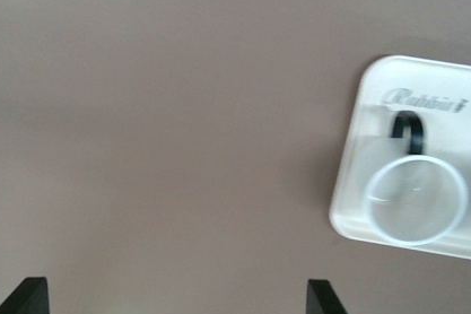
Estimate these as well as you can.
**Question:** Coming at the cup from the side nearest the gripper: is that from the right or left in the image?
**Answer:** left

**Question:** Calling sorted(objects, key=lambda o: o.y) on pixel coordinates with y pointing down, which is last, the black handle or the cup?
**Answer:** the cup

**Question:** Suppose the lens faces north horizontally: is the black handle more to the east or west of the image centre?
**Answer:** east

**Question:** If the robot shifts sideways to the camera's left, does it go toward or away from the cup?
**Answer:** away from

